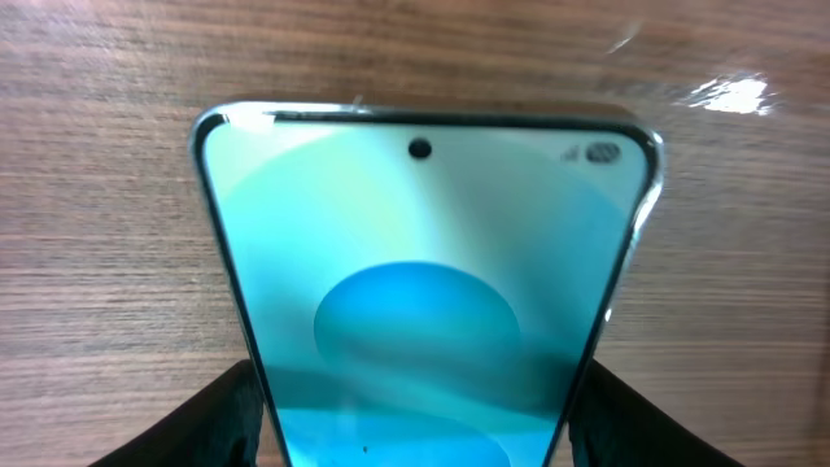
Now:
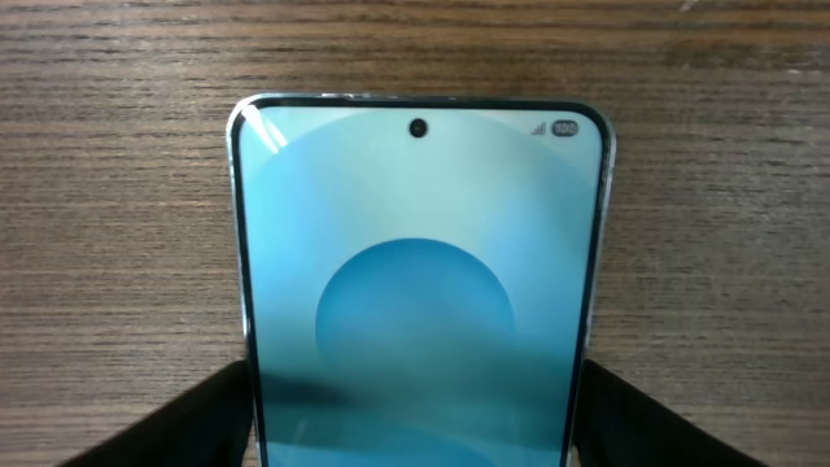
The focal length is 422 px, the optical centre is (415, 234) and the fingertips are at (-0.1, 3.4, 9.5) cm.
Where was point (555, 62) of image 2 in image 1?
[518, 83]
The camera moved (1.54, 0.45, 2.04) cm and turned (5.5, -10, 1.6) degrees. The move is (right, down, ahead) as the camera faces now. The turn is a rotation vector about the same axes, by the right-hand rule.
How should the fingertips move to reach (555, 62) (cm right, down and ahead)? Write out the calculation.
Match in image 1: (518, 83)
Lens distortion: small
With the camera's turn undone = (518, 83) rotated by (-5.5, 10, -1.6) degrees = (592, 116)
Shift in y = 116 − 62 = 54 px
Pixels from centre = 116 − 234 = -118 px
Depth = (focal length × move down − pixels from centre × move ahead) ÷ shift = (422 × 0.45 − (-118) × 2.04) ÷ 54 = (189.9 − (-240.72)) ÷ 54 = 430.62 ÷ 54 = 8.0 cm
Right of the camera = (x − centre x) × depth ÷ focal length = (555 − 415) × 8.0 ÷ 422 = 2.7 cm
Down from the camera = (y − centre y) × depth ÷ focal length = (62 − 234) × 8.0 ÷ 422 = -3.3 cm
From the fingertips = (right, down, depth) − fingertips = (2.7, -3.3, 8.0) − (-0.1, 3.4, 9.5) = (2.8, -6.7, -1.5) cm
Between the fingers? no
